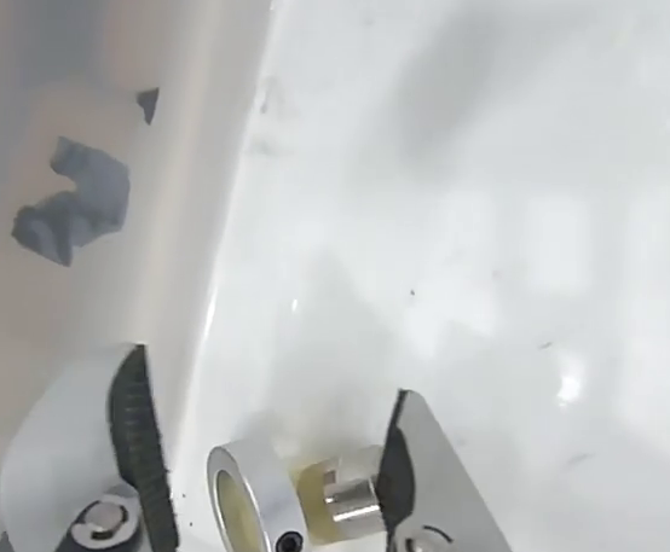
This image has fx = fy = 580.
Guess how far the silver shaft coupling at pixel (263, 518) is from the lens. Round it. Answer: 14 cm
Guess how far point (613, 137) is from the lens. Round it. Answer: 16 cm
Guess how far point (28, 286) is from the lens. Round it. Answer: 13 cm
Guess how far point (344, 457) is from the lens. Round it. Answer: 17 cm
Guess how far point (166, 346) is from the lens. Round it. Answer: 19 cm
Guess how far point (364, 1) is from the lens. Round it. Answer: 18 cm
